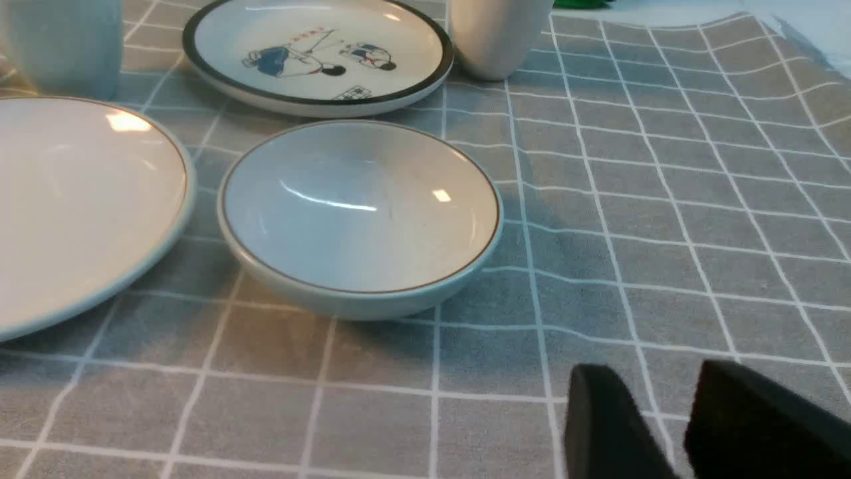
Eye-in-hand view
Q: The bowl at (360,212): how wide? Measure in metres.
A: 0.13 metres
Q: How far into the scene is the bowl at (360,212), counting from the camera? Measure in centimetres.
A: 32 centimetres
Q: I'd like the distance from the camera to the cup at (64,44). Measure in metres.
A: 0.35 metres
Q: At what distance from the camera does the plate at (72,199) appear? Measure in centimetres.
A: 31 centimetres
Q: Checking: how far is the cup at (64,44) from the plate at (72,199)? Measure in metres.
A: 0.11 metres
